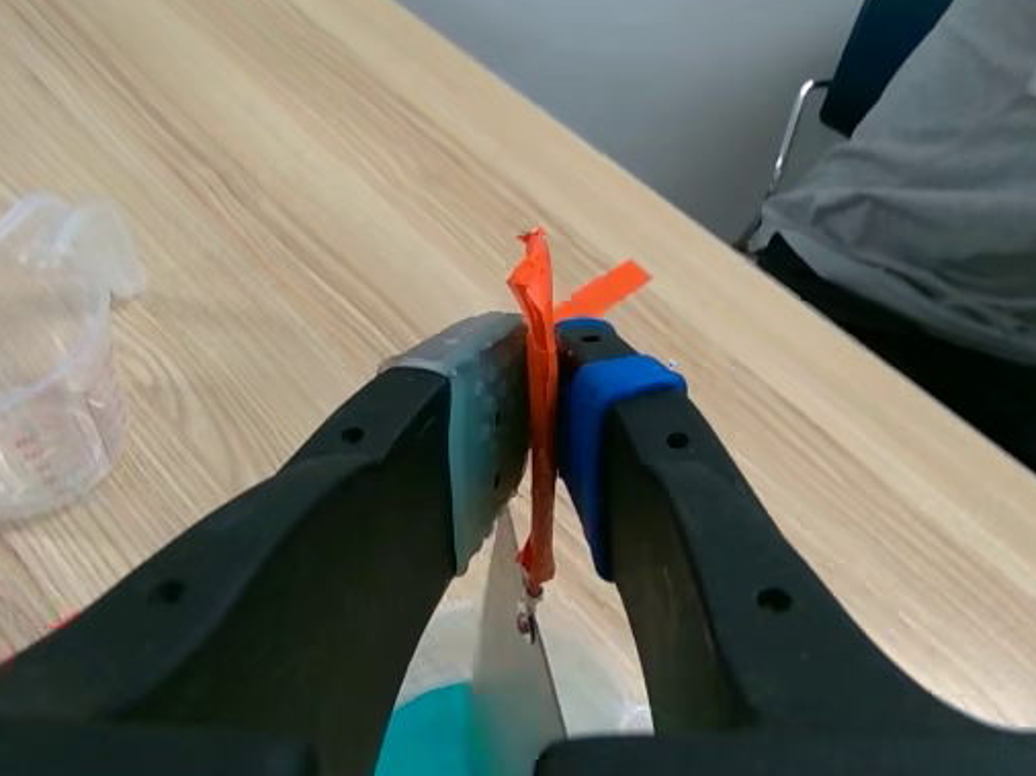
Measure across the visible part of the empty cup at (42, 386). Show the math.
Physical span ≈ 13.1 cm
Endpoints: (42, 195), (42, 514)
Apparent span = 514 - 195 = 319 px
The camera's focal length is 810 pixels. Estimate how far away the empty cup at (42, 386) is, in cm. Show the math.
Distance from the camera = focal length × physical span / apparent span = 810 × 13.1 / 319 = 33.3 cm
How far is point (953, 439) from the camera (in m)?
0.453
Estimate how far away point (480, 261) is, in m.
0.470
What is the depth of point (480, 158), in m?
0.529
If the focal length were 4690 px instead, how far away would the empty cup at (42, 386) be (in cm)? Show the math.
Distance from the camera = focal length × physical span / apparent span = 4690 × 13.1 / 319 = 192.6 cm
